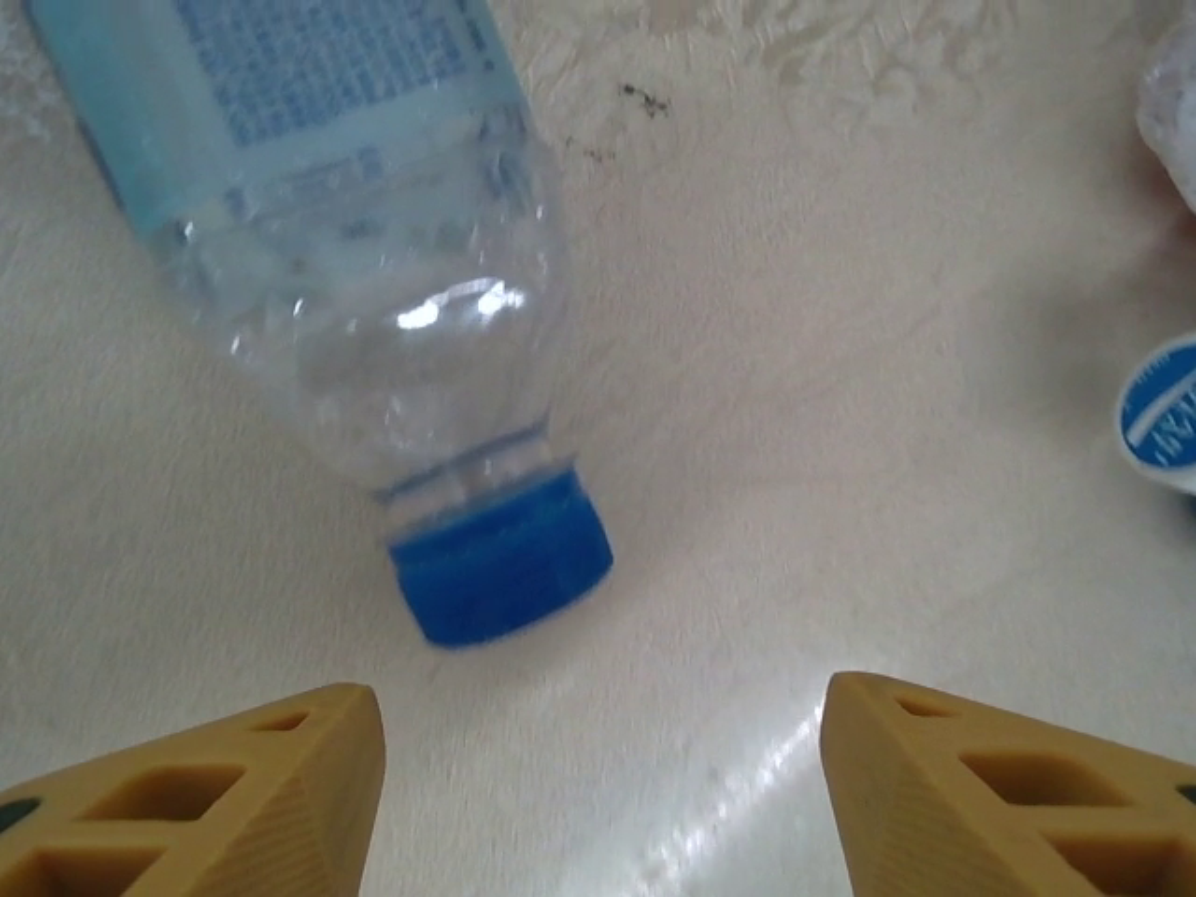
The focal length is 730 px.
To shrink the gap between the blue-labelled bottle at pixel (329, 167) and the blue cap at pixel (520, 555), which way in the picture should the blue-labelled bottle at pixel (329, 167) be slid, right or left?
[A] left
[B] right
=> B
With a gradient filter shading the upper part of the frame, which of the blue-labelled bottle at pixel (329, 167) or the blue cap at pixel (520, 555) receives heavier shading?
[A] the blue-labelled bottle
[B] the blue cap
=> A
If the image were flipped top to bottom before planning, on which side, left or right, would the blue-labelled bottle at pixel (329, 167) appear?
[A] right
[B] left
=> B
